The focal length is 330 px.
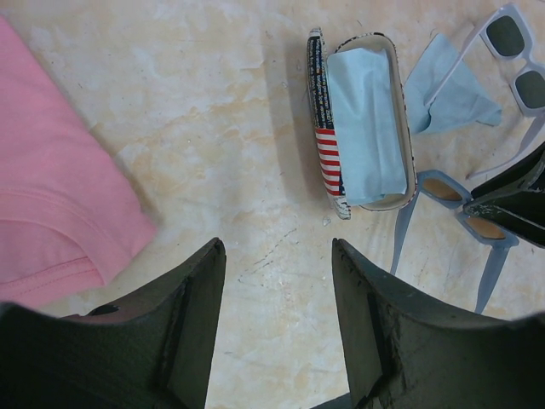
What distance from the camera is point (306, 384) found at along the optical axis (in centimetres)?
29.5

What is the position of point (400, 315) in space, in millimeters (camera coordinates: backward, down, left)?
(-68, 23, -25)

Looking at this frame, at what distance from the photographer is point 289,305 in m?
0.292

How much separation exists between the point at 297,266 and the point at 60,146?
0.663 feet

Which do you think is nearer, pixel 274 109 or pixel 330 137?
pixel 330 137

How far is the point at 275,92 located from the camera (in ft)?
0.970

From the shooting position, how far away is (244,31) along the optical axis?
287mm

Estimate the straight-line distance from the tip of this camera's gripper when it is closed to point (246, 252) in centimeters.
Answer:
13.4

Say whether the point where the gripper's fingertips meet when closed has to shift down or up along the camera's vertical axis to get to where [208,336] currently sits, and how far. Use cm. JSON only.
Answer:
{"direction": "down", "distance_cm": 2.6}

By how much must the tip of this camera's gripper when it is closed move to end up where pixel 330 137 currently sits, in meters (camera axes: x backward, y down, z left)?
(-0.106, -0.071, -0.040)

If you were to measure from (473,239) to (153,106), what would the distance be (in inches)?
14.60

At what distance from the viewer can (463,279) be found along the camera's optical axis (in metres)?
0.378

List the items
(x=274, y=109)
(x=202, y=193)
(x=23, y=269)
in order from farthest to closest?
(x=274, y=109), (x=202, y=193), (x=23, y=269)

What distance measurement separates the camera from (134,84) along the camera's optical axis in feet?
0.820

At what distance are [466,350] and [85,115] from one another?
26.4 centimetres

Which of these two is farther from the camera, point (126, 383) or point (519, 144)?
point (519, 144)

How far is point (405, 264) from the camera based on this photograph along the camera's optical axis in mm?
345

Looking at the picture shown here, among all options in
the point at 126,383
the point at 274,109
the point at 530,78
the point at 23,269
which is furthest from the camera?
the point at 530,78

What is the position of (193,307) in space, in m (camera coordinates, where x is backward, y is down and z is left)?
(-0.096, 0.029, 0.024)

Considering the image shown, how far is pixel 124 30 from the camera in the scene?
249 millimetres

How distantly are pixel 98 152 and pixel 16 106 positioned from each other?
0.053m

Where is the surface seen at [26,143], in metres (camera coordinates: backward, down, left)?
(-0.208, -0.039, 0.158)

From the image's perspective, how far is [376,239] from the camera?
332mm

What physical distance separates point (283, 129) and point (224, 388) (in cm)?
22.3

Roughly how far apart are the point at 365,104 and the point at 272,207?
129mm

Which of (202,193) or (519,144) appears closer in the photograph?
(202,193)

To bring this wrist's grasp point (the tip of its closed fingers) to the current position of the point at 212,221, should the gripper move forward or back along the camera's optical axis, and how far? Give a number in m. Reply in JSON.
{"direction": "forward", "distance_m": 0.119}
